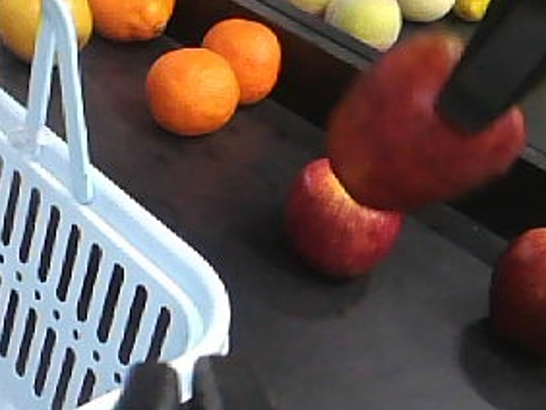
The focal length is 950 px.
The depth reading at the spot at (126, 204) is 41 cm.
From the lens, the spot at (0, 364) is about 49 cm away.
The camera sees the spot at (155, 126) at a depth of 78 cm.
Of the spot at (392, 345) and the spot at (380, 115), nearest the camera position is the spot at (380, 115).
